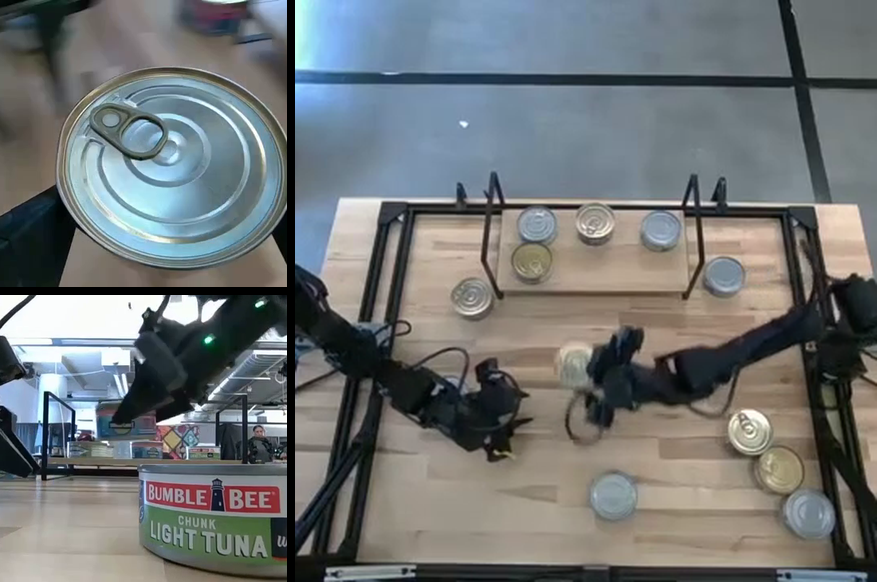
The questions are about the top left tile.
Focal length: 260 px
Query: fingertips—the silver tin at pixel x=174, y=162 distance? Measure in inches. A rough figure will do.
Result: 1 in
